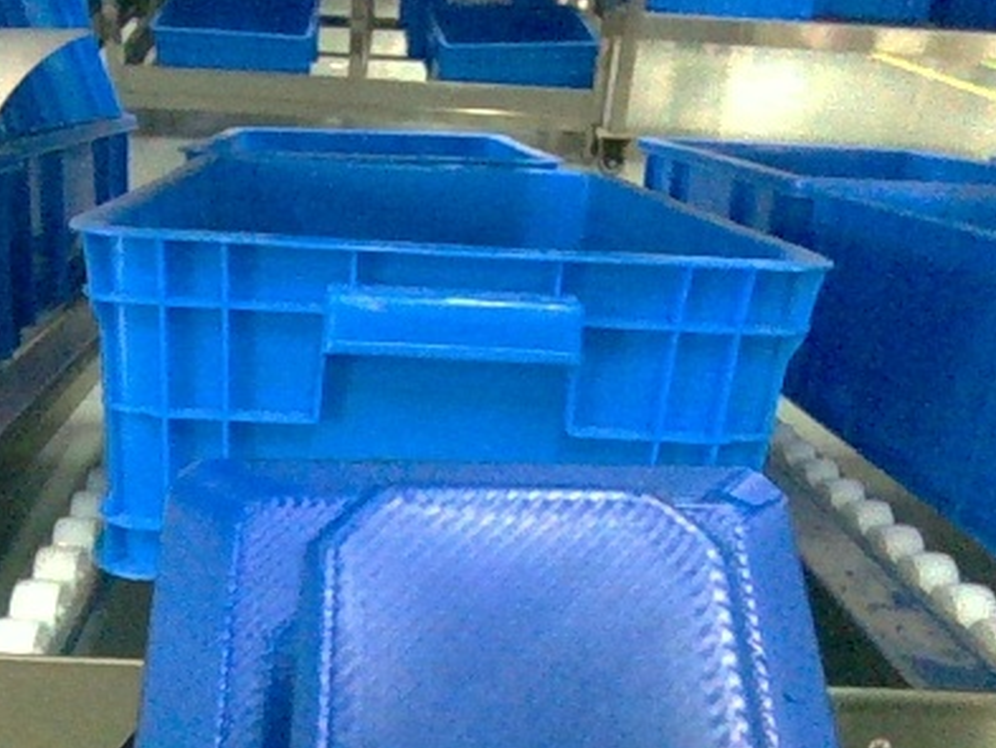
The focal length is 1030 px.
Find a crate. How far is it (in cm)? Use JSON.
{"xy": [300, 310], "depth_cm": 41.5}
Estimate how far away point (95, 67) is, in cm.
109.8
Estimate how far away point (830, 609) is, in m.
0.486
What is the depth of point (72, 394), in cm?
77.3
